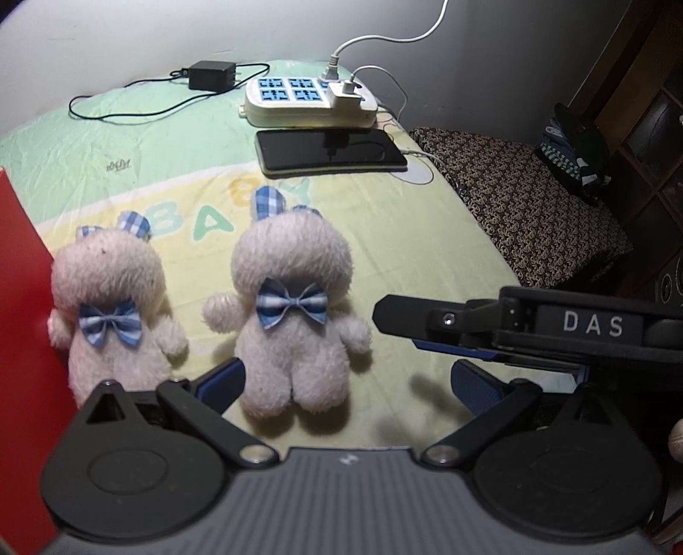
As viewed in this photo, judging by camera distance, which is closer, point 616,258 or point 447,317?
point 447,317

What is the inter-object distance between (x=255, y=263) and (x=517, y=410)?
143 millimetres

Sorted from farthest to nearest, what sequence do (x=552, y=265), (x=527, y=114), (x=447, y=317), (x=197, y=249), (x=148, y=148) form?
(x=527, y=114)
(x=552, y=265)
(x=148, y=148)
(x=197, y=249)
(x=447, y=317)

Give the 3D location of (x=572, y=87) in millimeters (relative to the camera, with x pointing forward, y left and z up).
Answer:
(747, -770, 687)

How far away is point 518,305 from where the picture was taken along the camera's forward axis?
0.088 meters

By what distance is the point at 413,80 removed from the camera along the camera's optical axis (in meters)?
0.600

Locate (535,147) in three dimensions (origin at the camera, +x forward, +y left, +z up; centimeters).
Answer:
(90.4, -64.2, 47.8)

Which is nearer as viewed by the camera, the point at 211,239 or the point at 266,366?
the point at 266,366

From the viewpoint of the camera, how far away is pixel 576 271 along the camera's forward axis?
0.568 meters

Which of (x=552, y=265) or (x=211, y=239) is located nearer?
(x=211, y=239)

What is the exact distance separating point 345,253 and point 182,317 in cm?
12.4

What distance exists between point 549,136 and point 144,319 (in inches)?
42.95

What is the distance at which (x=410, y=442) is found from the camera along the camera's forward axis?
19.4 centimetres

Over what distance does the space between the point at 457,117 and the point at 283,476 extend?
2.910 feet

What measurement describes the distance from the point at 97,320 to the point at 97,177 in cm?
21.5

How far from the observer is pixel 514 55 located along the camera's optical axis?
0.595 metres

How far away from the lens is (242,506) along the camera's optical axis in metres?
0.042

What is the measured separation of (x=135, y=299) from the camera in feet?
0.509

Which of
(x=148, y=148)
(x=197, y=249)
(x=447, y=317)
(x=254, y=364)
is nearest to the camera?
(x=447, y=317)

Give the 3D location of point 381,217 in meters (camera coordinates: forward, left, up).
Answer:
(0.300, -0.028, 0.064)

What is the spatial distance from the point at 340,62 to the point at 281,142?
1.106 feet

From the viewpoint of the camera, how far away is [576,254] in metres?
0.604

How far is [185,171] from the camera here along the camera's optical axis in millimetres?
273
